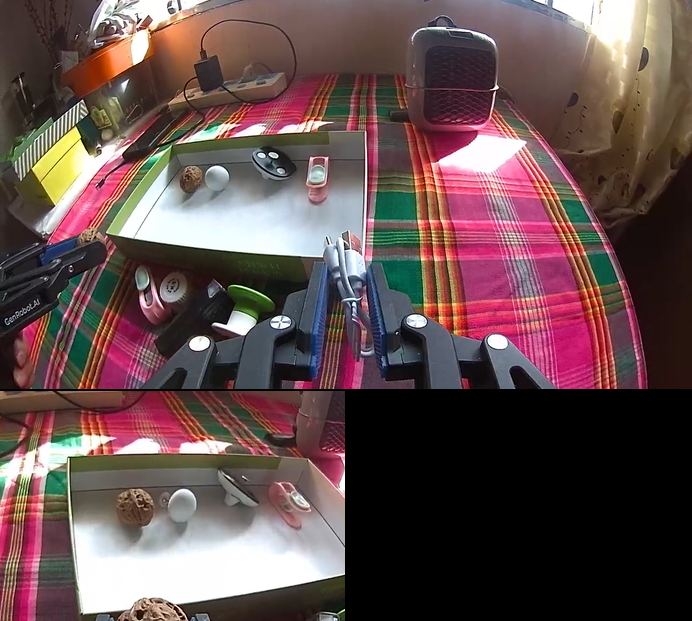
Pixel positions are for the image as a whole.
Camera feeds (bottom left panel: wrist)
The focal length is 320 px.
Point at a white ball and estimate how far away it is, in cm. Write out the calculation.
Position in the image: (183, 504)
Endpoints: (170, 517), (193, 494)
Size in the image = √((193 − 170)² + (517 − 494)²) = 33 px
Physical size ≈ 2.6 cm
Distance = focal length × physical size ÷ size in the image = 320 × 2.6 ÷ 33 = 25.2 cm
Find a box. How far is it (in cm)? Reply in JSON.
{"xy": [332, 593], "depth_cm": 20.0}
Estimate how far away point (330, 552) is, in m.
0.252
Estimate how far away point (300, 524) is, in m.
0.273
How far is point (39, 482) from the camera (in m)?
0.271
